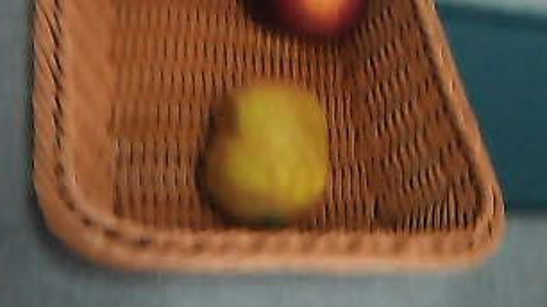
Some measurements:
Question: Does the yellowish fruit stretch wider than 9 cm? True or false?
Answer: false

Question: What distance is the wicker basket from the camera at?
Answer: 35 cm

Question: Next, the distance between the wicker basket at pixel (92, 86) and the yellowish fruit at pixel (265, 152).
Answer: 8 cm

